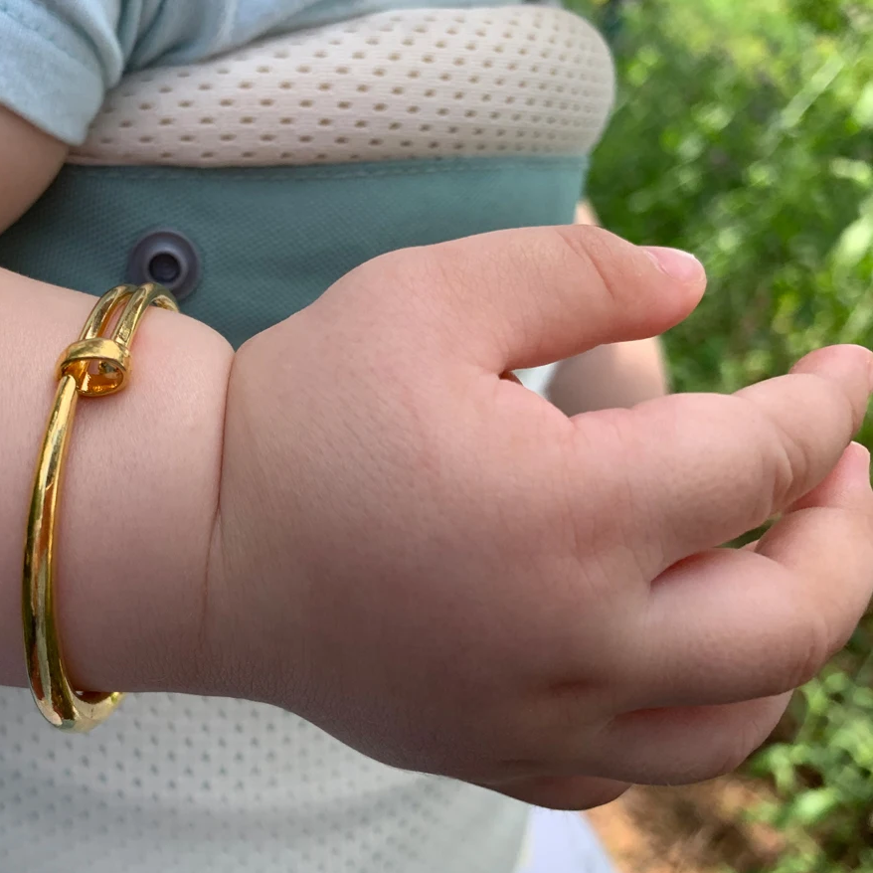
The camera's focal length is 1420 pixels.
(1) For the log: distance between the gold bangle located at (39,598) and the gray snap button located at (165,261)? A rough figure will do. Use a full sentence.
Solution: From the gold bangle located at (39,598) to the gray snap button located at (165,261) it is 6 centimetres.
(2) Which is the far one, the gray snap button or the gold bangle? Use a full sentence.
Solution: Between the gray snap button and the gold bangle, the greater distance from the camera belongs to the gray snap button.
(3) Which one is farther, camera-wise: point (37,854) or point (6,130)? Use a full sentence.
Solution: When point (37,854) and point (6,130) are compared by camera distance, the farther is point (37,854).
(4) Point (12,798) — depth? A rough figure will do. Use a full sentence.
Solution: The depth of point (12,798) is 22 centimetres.
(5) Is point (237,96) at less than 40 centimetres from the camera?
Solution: Yes.
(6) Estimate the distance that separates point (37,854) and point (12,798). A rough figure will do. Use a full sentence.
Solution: Going straight from point (37,854) to point (12,798) covers 1 centimetre.
